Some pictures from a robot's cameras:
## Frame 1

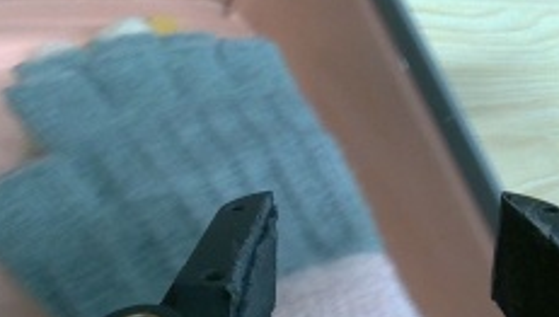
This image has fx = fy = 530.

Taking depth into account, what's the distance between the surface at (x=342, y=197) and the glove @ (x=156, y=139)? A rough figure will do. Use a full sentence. distance from the surface at (x=342, y=197) to the glove @ (x=156, y=139) is roughly 6 cm
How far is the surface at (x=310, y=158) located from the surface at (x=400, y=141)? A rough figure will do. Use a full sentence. The estimated distance from the surface at (x=400, y=141) to the surface at (x=310, y=158) is 6 cm.
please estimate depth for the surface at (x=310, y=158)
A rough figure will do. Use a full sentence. The surface at (x=310, y=158) is at a depth of 18 cm.
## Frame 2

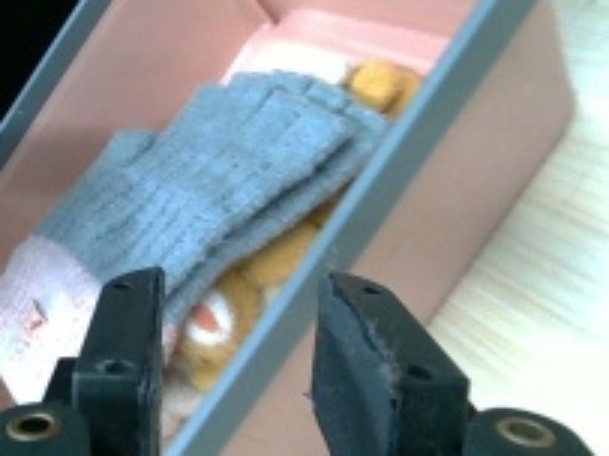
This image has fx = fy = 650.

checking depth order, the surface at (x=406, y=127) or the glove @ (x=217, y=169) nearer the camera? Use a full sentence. Comparing how far the surface at (x=406, y=127) and the glove @ (x=217, y=169) are from the camera, the nearer is the surface at (x=406, y=127).
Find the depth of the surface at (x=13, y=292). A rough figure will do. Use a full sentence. Measured from the camera, the surface at (x=13, y=292) is 23 cm away.
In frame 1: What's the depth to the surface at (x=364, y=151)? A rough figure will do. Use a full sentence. The depth at the surface at (x=364, y=151) is 24 cm.
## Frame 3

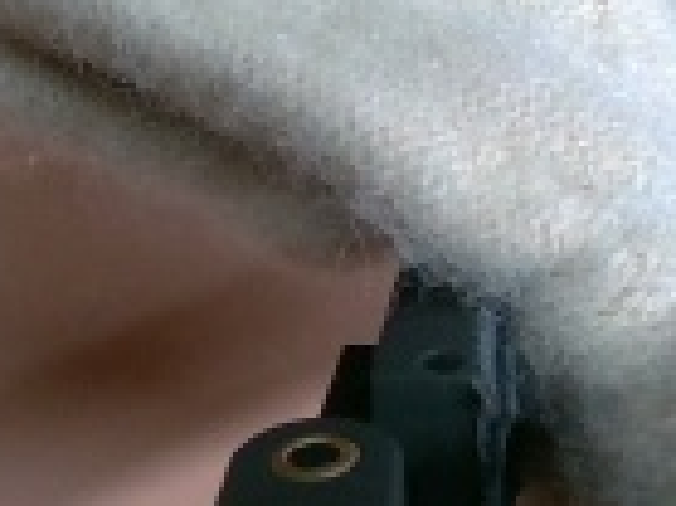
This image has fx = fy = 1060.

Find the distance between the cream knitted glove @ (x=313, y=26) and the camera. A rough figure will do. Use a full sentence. The distance between the camera and the cream knitted glove @ (x=313, y=26) comes out to 9 cm.
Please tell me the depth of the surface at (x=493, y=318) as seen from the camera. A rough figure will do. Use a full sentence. The surface at (x=493, y=318) lies at roughly 8 cm from the camera.
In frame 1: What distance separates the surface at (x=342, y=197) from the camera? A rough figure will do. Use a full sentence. The surface at (x=342, y=197) has a depth from the camera of 17 cm.
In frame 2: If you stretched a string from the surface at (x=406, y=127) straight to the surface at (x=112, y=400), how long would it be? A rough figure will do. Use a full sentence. The surface at (x=406, y=127) and the surface at (x=112, y=400) are 12 cm apart.
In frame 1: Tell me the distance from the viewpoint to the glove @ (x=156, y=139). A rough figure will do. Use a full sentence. The glove @ (x=156, y=139) appears at a camera distance of 17 cm.
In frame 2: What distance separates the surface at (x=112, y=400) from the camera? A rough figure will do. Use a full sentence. Seen from the camera, the surface at (x=112, y=400) lies at a depth of 7 cm.
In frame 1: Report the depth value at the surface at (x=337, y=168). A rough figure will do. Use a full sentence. The camera sees the surface at (x=337, y=168) at a depth of 18 cm.
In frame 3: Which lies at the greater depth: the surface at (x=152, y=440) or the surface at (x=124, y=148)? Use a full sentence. Between the surface at (x=152, y=440) and the surface at (x=124, y=148), the more distant from the lens is the surface at (x=152, y=440).
